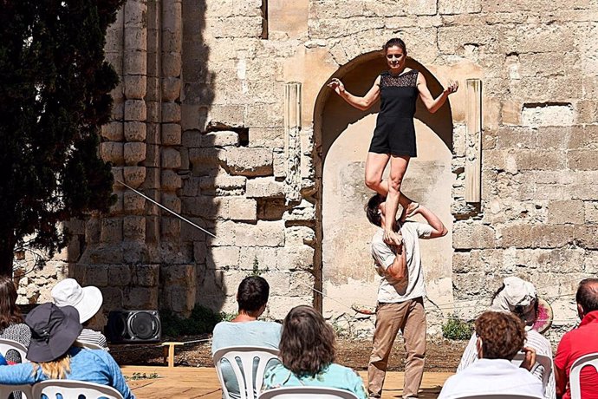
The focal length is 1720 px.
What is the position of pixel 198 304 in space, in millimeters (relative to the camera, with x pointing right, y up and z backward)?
(-1054, -1109, -18120)

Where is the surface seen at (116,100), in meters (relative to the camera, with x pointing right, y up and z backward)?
(-1.84, 1.00, -17.32)

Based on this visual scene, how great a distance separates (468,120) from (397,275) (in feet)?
22.5

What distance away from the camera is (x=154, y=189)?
58.4 feet

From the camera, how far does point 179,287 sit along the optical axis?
17651mm

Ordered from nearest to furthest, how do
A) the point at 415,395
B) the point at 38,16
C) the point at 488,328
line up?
1. the point at 488,328
2. the point at 415,395
3. the point at 38,16

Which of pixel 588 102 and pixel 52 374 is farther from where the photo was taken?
pixel 588 102

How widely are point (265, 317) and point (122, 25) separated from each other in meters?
3.35

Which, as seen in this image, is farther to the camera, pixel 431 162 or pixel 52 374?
pixel 431 162

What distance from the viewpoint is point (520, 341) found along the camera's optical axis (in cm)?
670

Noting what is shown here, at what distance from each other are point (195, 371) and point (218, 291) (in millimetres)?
4508

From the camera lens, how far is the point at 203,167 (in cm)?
1833

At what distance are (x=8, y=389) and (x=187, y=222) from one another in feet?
36.1

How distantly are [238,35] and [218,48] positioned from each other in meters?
0.27

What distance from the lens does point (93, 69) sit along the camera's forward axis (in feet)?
47.6

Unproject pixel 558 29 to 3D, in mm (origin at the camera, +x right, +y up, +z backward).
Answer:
(2550, 1673, -16899)

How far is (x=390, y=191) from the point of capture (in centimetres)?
1124

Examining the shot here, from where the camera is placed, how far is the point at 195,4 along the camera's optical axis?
18428mm

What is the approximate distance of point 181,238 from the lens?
18.3 meters

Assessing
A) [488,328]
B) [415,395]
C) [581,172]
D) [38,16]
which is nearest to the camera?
[488,328]

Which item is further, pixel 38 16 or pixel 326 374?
pixel 38 16

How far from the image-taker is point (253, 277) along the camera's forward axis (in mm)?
8782

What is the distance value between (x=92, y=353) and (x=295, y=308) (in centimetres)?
91
